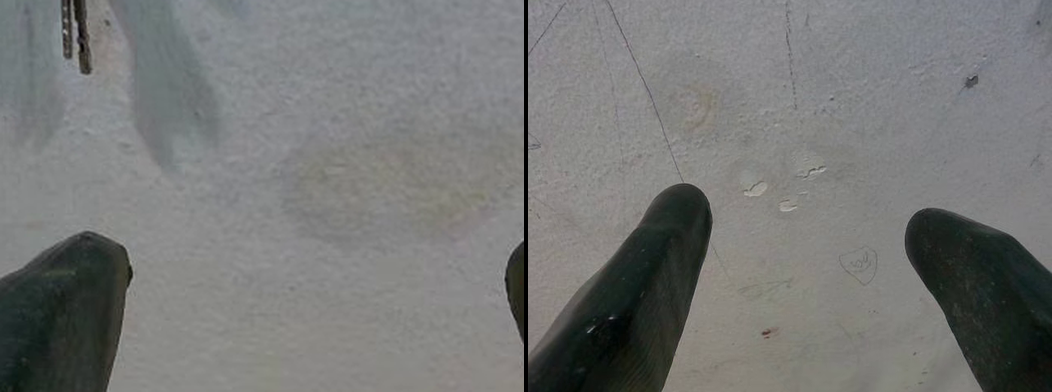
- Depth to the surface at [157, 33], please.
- about 191 mm
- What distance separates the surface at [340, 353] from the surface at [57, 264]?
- about 167 mm
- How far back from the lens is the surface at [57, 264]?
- about 83 mm
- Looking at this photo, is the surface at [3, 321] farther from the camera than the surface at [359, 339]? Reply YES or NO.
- NO
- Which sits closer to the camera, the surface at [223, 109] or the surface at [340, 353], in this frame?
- the surface at [223, 109]
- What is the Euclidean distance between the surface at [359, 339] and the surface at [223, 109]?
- about 100 mm
